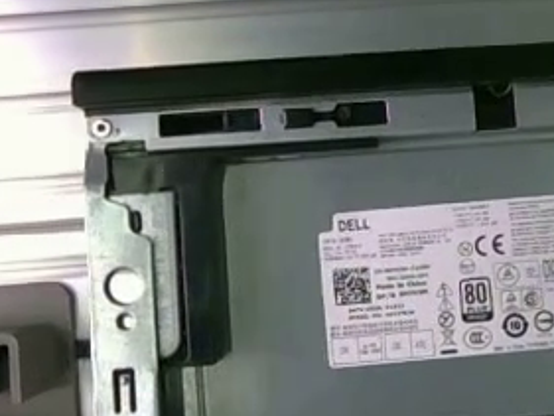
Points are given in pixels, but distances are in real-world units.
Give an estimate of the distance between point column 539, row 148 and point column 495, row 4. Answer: 0.183m
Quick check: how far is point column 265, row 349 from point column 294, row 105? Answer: 0.067m
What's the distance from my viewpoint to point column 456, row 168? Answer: 0.214m
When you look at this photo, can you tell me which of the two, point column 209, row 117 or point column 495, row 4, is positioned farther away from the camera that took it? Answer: Point column 495, row 4
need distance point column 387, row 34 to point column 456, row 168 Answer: 0.177m
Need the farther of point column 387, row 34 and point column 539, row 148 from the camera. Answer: Point column 387, row 34
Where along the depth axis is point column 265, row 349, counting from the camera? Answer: 0.216m
